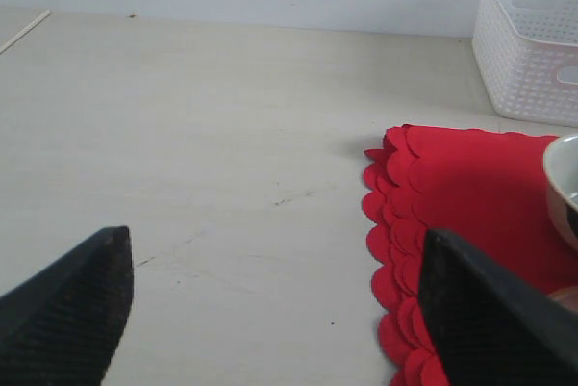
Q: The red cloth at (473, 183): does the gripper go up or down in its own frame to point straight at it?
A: down
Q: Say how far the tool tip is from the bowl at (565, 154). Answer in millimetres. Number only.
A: 285
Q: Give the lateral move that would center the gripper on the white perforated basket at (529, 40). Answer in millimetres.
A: 210 right
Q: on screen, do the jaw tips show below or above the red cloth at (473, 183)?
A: below
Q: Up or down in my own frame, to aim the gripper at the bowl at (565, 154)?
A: down
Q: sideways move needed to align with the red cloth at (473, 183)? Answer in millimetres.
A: 143 right
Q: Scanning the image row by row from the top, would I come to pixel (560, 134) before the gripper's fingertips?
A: yes
